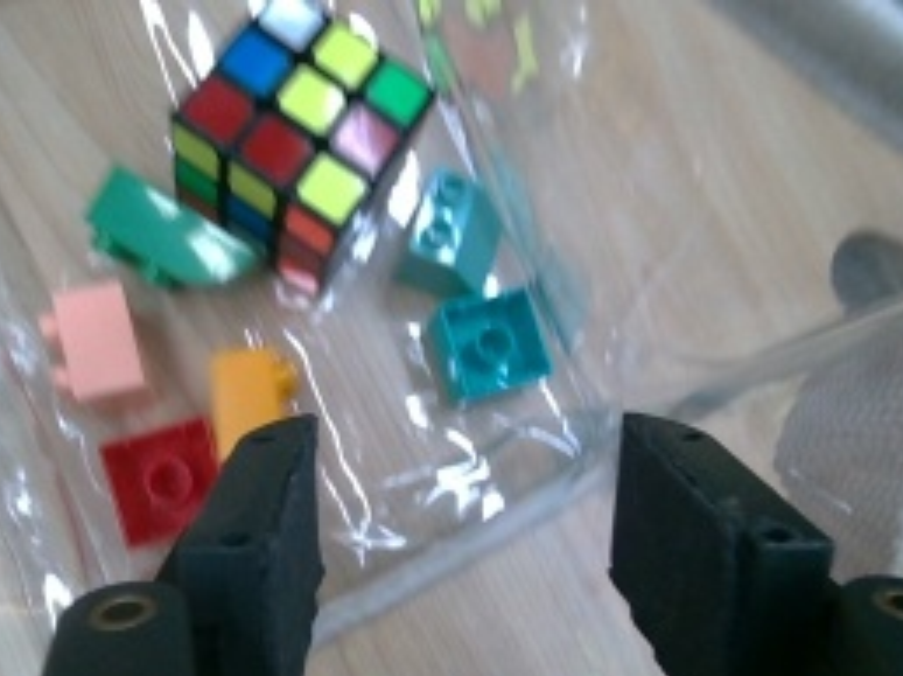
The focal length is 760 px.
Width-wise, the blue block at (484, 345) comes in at 0.036 meters.
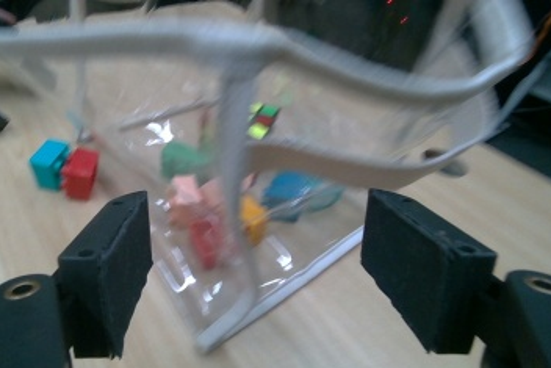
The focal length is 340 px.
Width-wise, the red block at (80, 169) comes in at 0.027 meters.
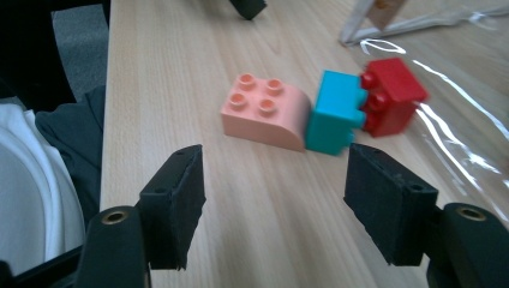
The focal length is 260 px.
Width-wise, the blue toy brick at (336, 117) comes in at 0.023 meters.
